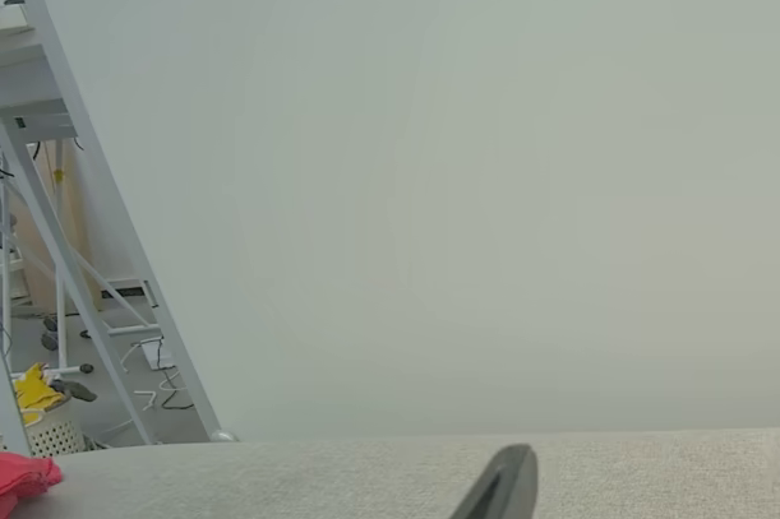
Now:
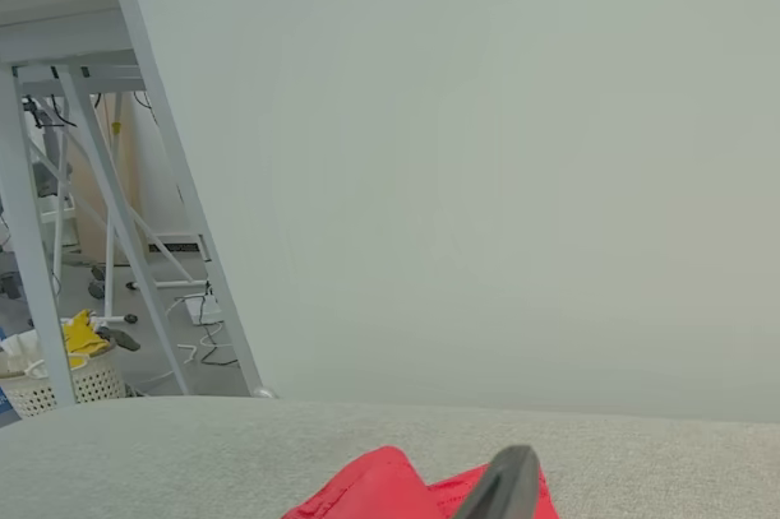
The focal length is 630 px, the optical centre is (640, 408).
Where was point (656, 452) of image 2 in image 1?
[613, 466]
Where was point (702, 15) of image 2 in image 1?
[630, 32]
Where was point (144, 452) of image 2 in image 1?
[95, 507]
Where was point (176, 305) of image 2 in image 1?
[133, 350]
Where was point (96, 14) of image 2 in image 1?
[24, 65]
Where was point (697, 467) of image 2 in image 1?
[654, 478]
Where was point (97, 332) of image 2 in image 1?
[51, 385]
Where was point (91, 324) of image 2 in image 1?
[44, 378]
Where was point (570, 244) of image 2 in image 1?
[519, 264]
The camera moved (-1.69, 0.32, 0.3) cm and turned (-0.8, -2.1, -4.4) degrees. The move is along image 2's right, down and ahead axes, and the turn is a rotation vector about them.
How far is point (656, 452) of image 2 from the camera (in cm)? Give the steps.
Same point in image 1: (613, 466)
Lens distortion: small
Without the rotation = (613, 466) rotated by (0.8, 2.1, 4.4) degrees = (632, 456)
Shift in x = 632 − 656 = -24 px
Pixels from centre = 632 − 640 = -8 px
Depth = (focal length × move right − pixels from centre × move ahead) / shift = (630 × (-1.69) − (-8) × 0.3) / (-24) = (-1064.7 − (-2.4)) / (-24) = -1062.3 / (-24) = 44.3 cm
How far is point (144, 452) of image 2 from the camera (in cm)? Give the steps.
Same point in image 1: (95, 507)
Lens distortion: too large to triangulate
Depth by eye ≈ 45.9 cm
